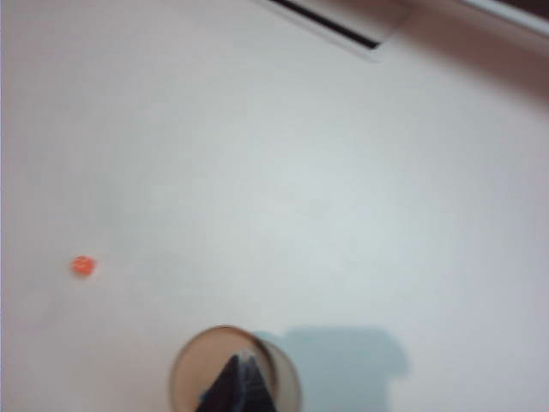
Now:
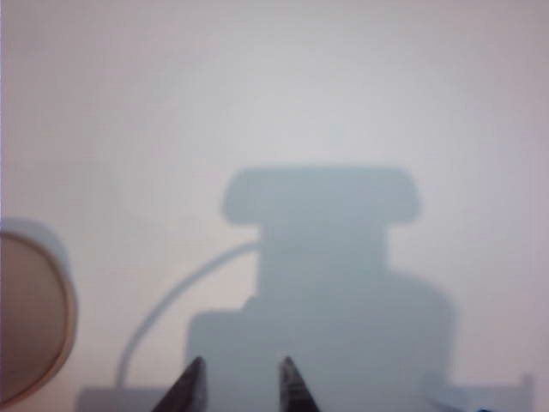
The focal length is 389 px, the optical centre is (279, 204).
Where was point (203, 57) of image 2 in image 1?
[387, 264]
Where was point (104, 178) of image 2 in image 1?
[319, 323]
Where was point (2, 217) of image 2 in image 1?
[256, 331]
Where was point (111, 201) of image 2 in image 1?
[322, 338]
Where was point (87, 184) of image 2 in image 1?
[309, 324]
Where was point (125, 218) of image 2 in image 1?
[329, 351]
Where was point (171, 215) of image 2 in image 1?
[357, 357]
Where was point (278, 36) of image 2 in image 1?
[433, 262]
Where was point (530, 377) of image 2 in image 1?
out of view
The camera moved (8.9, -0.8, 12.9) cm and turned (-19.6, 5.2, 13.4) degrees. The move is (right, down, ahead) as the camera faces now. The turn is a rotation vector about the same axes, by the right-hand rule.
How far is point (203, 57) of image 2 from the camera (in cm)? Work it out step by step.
Same point in image 1: (387, 264)
Lens distortion: small
Without the rotation = (387, 264) rotated by (19.6, -5.2, -13.4) degrees = (346, 108)
Shift in x = 346 - 203 = 143 px
Pixels from centre = 346 - 279 = 67 px
Depth = (focal length * move right - pixels from centre * move ahead) / shift = (389 * 8.9 - 67 * 12.9) / 143 = (3462.1 - 864.3) / 143 = 2597.8 / 143 = 18.2 cm
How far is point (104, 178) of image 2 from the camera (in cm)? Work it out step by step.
Same point in image 1: (319, 323)
Lens distortion: small
Without the rotation = (319, 323) rotated by (19.6, -5.2, -13.4) degrees = (293, 179)
Shift in x = 293 - 104 = 189 px
Pixels from centre = 293 - 279 = 14 px
Depth = (focal length * move right - pixels from centre * move ahead) / shift = (389 * 8.9 - 14 * 12.9) / 189 = (3462.1 - 180.6) / 189 = 3281.5 / 189 = 17.4 cm
